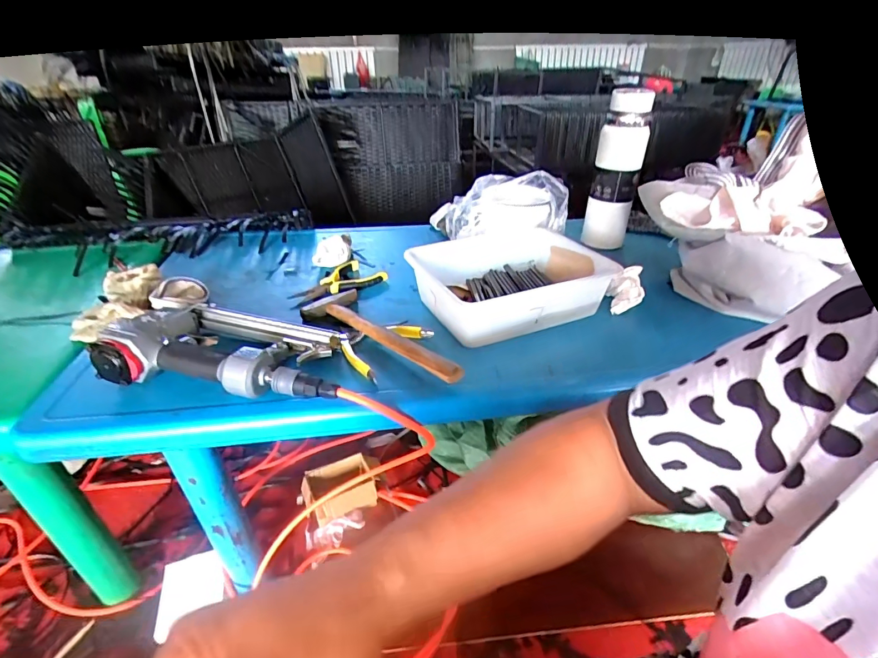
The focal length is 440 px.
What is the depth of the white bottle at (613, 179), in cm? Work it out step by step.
Edges: (635, 87), (598, 249)
Physical span ≈ 31.4 cm
Span in pixels = √((635 - 598)² + (249 - 87)²) = 166 px
Distance from the camera = focal length × physical span / span in pixels = 440 × 31.4 / 166 = 83.2 cm
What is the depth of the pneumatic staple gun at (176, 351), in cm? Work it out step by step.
Edges: (90, 359), (338, 385)
Physical span ≈ 30.6 cm
Span in pixels = √((338 - 90)² + (385 - 359)²) = 249 px
Distance from the camera = focal length × physical span / span in pixels = 440 × 30.6 / 249 = 54.1 cm
